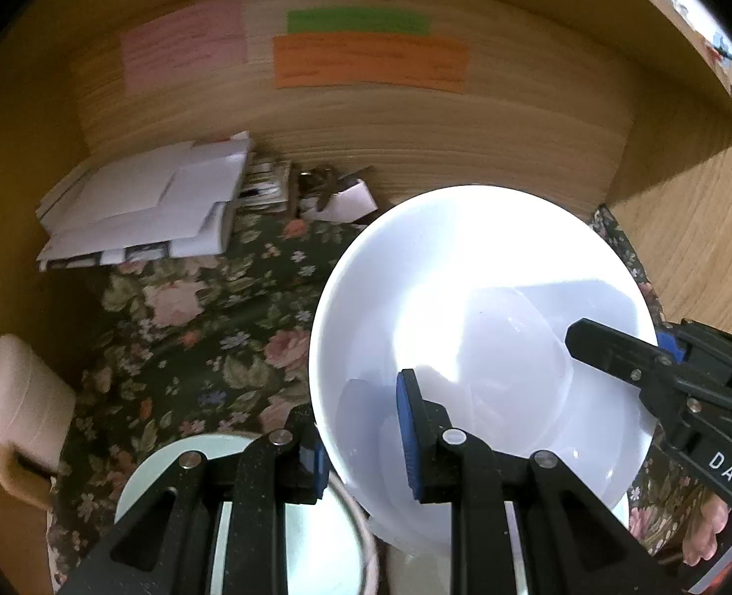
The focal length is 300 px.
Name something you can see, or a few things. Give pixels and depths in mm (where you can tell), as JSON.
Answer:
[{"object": "floral shelf liner", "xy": [196, 340], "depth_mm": 268}, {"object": "wooden side wall", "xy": [690, 231]}, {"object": "pale green dish", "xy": [290, 527]}, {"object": "wide white bowl", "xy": [468, 305], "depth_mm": 140}, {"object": "beige mug", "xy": [18, 404]}]

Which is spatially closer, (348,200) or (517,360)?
(517,360)

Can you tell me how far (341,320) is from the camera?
0.10 meters

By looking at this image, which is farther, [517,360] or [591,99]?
[591,99]

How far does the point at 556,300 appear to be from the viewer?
0.13 m

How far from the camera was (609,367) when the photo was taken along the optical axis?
3.59 inches

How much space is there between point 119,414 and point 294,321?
20.8 centimetres

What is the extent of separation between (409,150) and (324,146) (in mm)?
100

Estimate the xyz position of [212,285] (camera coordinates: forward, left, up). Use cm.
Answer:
(23.8, 13.3, 1.1)

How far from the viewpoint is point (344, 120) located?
0.961 feet

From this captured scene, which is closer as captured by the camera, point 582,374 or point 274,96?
point 582,374

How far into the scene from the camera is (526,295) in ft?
0.46

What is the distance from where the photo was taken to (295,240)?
0.25 metres

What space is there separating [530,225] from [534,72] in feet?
0.99

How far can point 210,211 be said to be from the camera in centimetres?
18.6

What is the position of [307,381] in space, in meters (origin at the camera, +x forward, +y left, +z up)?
(0.253, 0.051, -0.072)

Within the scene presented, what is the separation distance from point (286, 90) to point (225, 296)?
0.722ft

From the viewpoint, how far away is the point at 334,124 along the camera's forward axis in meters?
0.29
